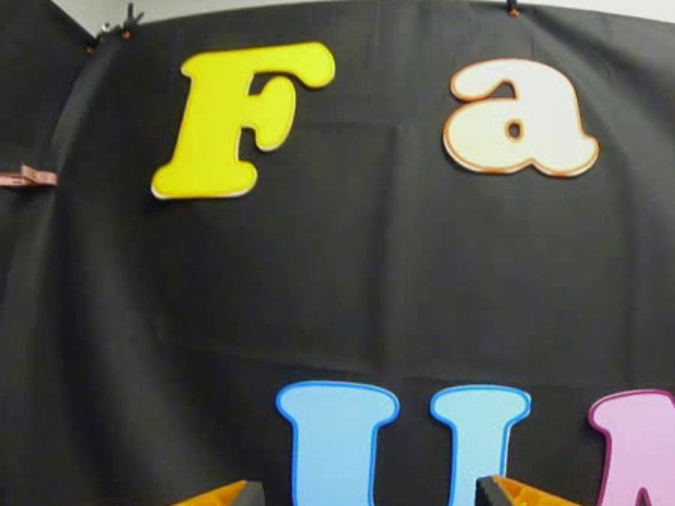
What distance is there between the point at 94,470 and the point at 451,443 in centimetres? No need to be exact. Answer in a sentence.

They're about 52 cm apart.

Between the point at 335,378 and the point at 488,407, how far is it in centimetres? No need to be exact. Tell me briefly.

Approximately 20 cm.

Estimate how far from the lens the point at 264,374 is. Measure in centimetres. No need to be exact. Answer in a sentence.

It's about 60 cm away.

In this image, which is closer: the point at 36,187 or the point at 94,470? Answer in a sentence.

The point at 94,470 is nearer the lens.

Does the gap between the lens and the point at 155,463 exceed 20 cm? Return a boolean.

True

